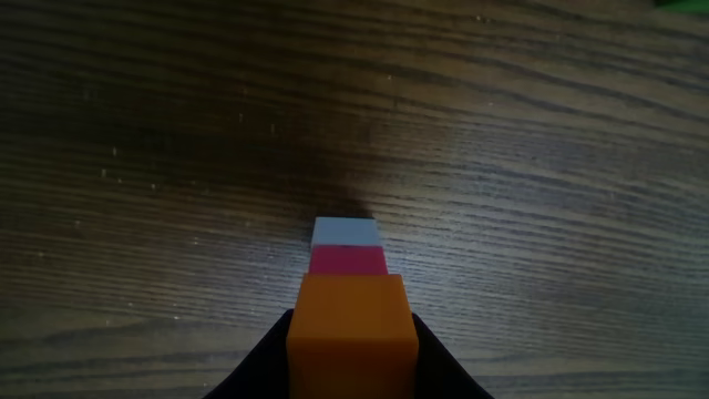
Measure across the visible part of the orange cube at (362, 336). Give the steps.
Real size ≈ 2.8 cm
Opposite edges: (288, 336), (415, 336)
Size in the image = 415 − 288 = 127 px
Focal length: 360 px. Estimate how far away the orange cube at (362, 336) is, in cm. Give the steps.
Depth = focal length × real size / size in the image = 360 × 2.8 / 127 = 7.9 cm
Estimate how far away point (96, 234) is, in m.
0.157
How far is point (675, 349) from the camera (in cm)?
18.1
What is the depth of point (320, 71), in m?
0.139
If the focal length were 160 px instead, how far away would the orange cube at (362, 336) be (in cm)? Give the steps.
Depth = focal length × real size / size in the image = 160 × 2.8 / 127 = 3.5 cm
